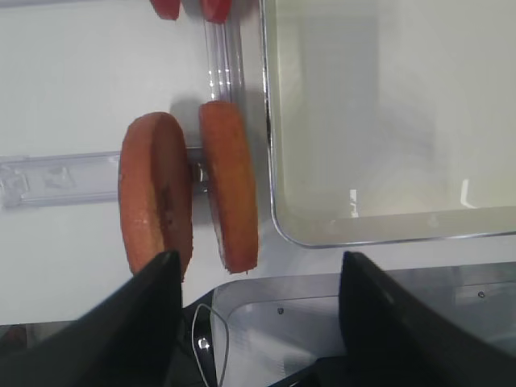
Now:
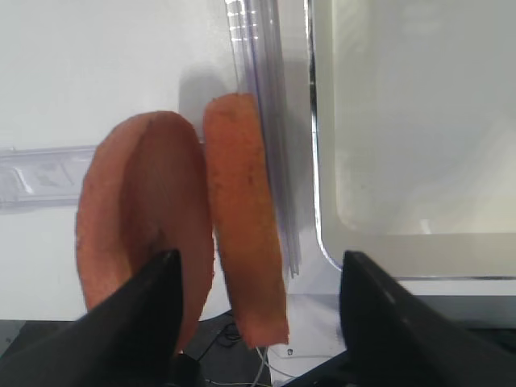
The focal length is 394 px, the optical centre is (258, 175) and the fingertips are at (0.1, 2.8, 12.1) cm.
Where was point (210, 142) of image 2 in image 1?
[207, 132]
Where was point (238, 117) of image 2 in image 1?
[227, 115]
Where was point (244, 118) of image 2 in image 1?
[232, 117]
